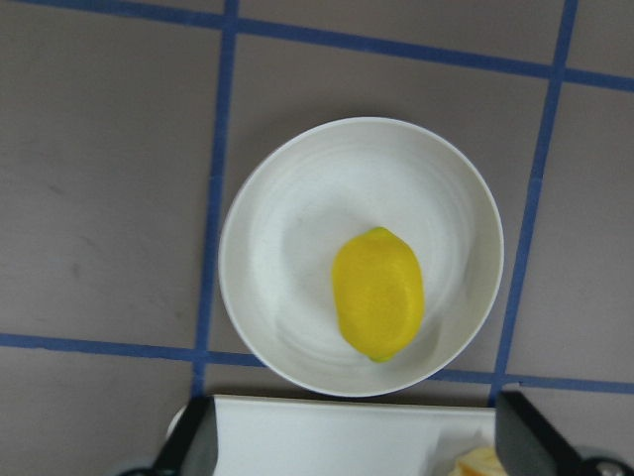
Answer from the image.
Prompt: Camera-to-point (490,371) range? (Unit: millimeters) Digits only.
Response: 372

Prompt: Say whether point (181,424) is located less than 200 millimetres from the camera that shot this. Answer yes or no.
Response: yes

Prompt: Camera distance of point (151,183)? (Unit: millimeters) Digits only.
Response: 324

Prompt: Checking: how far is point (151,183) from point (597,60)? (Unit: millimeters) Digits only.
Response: 332

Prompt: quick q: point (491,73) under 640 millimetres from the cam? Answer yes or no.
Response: yes

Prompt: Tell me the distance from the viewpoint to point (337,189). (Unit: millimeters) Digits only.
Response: 331

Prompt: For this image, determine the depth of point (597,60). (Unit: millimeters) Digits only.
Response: 330

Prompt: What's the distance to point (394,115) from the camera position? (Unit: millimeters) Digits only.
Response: 328

